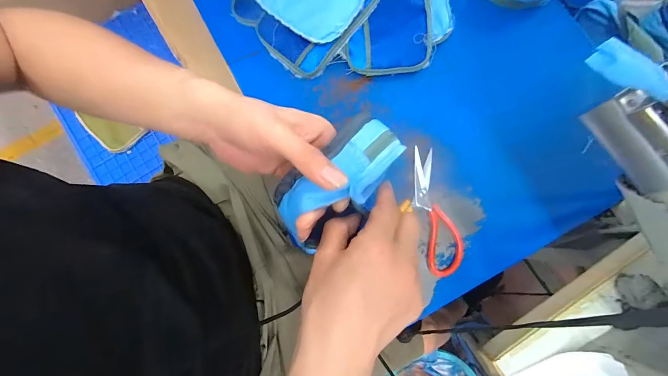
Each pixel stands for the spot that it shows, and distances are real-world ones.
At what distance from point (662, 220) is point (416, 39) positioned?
38.0 centimetres

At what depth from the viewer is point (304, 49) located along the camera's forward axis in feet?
1.599

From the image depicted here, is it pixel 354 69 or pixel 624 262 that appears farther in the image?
pixel 354 69

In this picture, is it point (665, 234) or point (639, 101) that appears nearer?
point (639, 101)

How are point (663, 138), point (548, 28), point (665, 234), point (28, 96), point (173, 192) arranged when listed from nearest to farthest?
point (663, 138), point (665, 234), point (173, 192), point (548, 28), point (28, 96)

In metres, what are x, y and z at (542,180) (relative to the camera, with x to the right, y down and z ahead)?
(0.418, -0.014, 0.605)

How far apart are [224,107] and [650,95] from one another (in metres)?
0.315

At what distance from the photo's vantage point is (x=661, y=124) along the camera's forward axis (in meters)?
0.215

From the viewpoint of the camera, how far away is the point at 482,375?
2.775 ft

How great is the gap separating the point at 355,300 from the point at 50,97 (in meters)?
0.333

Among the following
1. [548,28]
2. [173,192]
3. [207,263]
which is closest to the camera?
[207,263]

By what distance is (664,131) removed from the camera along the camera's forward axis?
0.709 ft

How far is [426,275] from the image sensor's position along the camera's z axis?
458 mm

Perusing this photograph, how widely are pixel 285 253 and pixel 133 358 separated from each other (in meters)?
0.284

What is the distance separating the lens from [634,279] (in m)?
0.354

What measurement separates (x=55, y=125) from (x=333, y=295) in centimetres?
151.1

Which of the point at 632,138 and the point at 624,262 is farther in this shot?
the point at 624,262

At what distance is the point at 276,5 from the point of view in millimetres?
470

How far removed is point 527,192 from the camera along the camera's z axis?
621mm

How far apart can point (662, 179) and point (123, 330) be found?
0.431 metres

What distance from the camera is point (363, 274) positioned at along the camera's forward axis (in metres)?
0.221

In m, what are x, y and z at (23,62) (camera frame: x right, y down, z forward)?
(-0.265, -0.107, 0.258)

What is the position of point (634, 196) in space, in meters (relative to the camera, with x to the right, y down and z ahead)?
(0.258, 0.007, 0.260)
